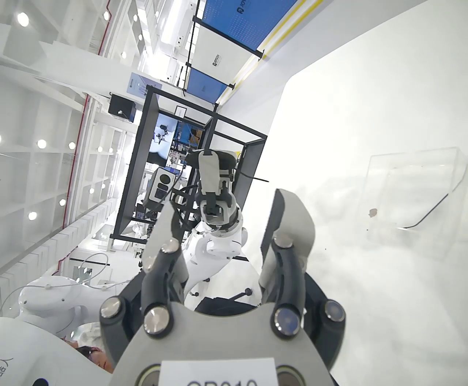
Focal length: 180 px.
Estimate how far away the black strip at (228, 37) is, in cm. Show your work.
Real size ≈ 109.9 cm
Opposite edges: (194, 16), (261, 57)
Size in pixels = √((261 - 194)² + (57 - 16)²) = 79 px
Distance from the camera = focal length · real size / size in pixels = 180 · 109.9 / 79 = 250.4 cm
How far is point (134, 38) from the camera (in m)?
4.136
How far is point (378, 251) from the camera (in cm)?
23.4
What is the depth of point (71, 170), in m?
3.724
